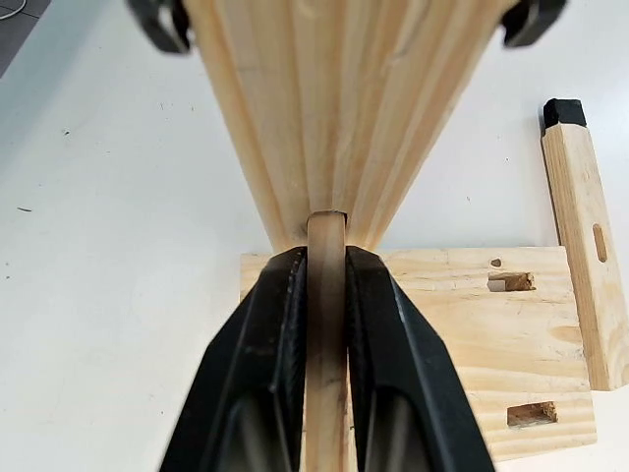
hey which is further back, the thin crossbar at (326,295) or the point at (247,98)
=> The thin crossbar at (326,295)
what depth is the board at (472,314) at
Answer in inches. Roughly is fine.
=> Approximately 7 inches
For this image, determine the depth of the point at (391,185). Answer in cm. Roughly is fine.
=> Approximately 9 centimeters
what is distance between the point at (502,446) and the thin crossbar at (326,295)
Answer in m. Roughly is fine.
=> Approximately 0.17 meters
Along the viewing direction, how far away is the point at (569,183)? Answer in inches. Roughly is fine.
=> Approximately 9 inches
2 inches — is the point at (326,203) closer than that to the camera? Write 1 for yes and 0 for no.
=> 0
